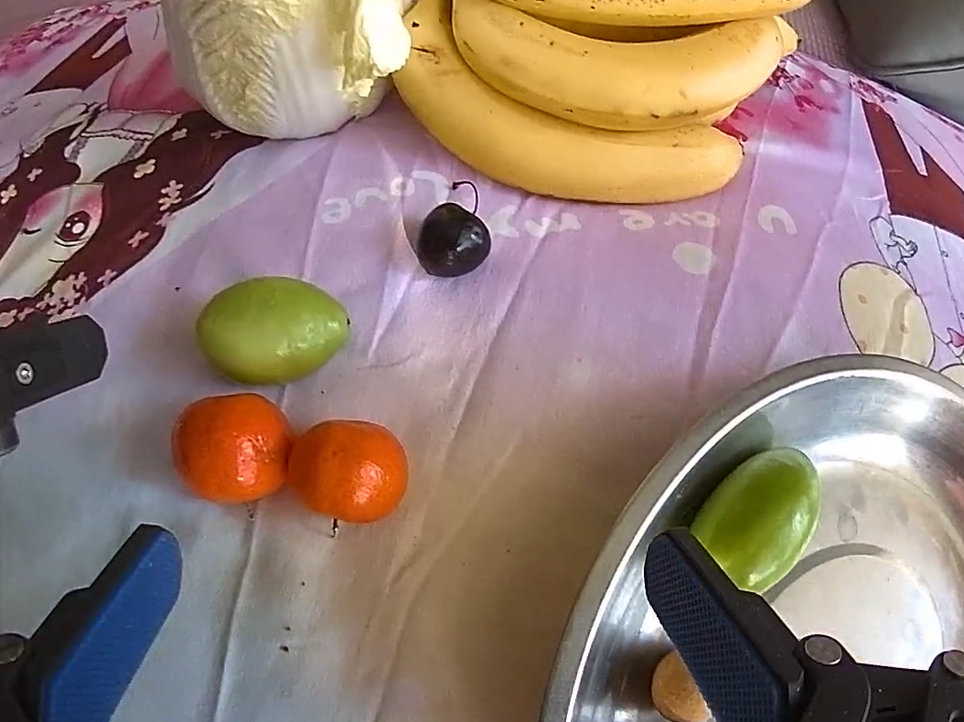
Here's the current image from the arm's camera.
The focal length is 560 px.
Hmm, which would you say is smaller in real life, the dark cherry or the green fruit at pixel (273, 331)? the dark cherry
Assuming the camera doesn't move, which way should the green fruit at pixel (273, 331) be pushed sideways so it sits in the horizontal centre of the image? right
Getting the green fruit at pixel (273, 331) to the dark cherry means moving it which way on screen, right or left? right
